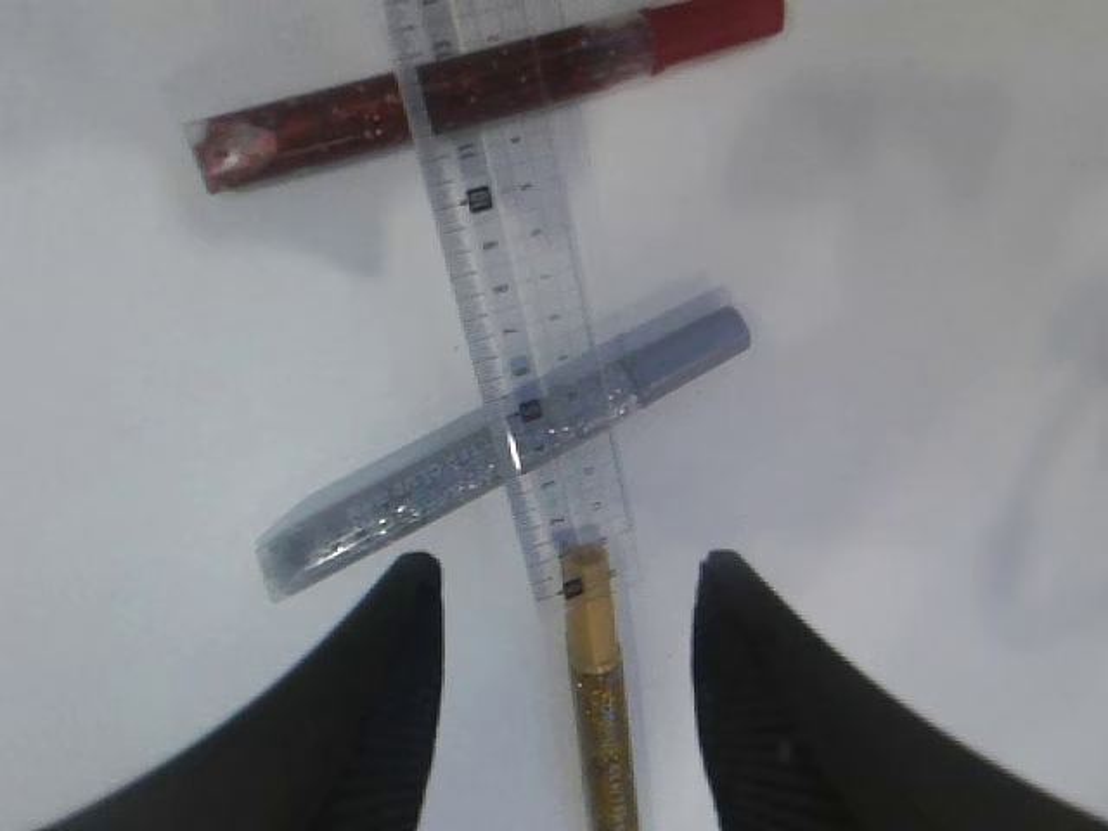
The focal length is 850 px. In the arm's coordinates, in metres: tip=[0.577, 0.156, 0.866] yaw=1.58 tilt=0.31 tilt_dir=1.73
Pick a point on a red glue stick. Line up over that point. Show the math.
Red glue stick: at (485, 96)
Spot straight below the gripper: (446, 398)
Gap right in the image ≈ 0.010 m
Gap up in the image ≈ 0.069 m
Image right, in the arm's axes = (cos(yaw), sin(yaw)) = (cos(1.58), sin(1.58)) = (-0.009, 1.000)
Image up, in the arm's axes = (-sin(yaw), cos(yaw)) = (-1.000, -0.009)
Move = gap right · image right + gap up · image up = 0.010 · (-0.009, 1.000) + 0.069 · (-1.000, -0.009) = (-0.069, 0.009) m
New position = tip + move = (0.577, 0.156) + (-0.069, 0.009) = (0.508, 0.165) m
Distance to move = √((-0.069)² + 0.009²) = 0.070 m
Lined up before the move (within 0.02 m)? 0.070 ≥ 0.02, so no
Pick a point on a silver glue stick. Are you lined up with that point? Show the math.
Silver glue stick: at (502, 450)
Spot straight below the gripper: (446, 398)
Gap right in the image ≈ 0.012 m
Gap up in the image ≈ -0.012 m
Image right, in the arm's axes = (cos(yaw), sin(yaw)) = (cos(1.58), sin(1.58)) = (-0.009, 1.000)
Image up, in the arm's axes = (-sin(yaw), cos(yaw)) = (-1.000, -0.009)
Move = gap right · image right + gap up · image up = 0.012 · (-0.009, 1.000) + (-0.012) · (-1.000, -0.009) = (0.012, 0.012) m
New position = tip + move = (0.577, 0.156) + (0.012, 0.012) = (0.589, 0.168) m
Distance to move = √(0.012² + 0.012²) = 0.017 m
Lined up (within 0.02 m)? 0.017 < 0.02, so yes
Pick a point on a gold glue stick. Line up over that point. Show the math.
Gold glue stick: at (598, 695)
Spot straight below the gripper: (446, 398)
Gap right in the image ≈ 0.037 m
Gap up in the image ≈ -0.085 m
Image right, in the arm's axes = (cos(yaw), sin(yaw)) = (cos(1.58), sin(1.58)) = (-0.009, 1.000)
Image up, in the arm's axes = (-sin(yaw), cos(yaw)) = (-1.000, -0.009)
Move = gap right · image right + gap up · image up = 0.037 · (-0.009, 1.000) + (-0.085) · (-1.000, -0.009) = (0.085, 0.038) m
New position = tip + move = (0.577, 0.156) + (0.085, 0.038) = (0.662, 0.194) m
Distance to move = √(0.085² + 0.038²) = 0.093 m
Lined up before the move (within 0.02 m)? 0.093 ≥ 0.02, so no
